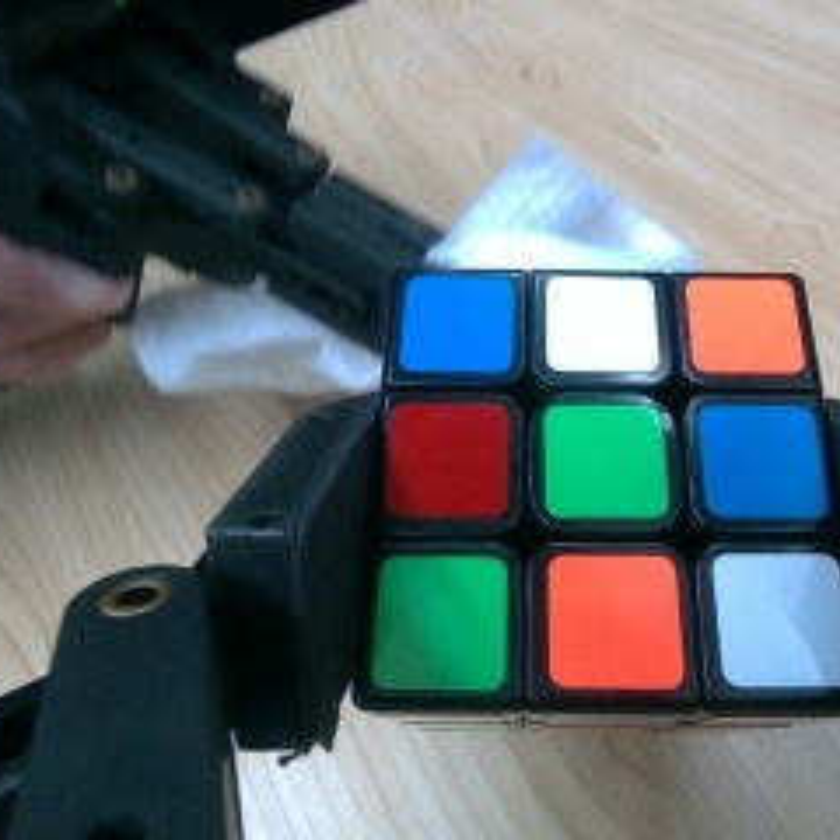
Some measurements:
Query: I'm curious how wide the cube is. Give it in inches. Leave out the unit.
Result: 1.9
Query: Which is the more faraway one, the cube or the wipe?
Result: wipe
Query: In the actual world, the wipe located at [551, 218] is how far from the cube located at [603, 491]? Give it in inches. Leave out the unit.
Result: 3.3
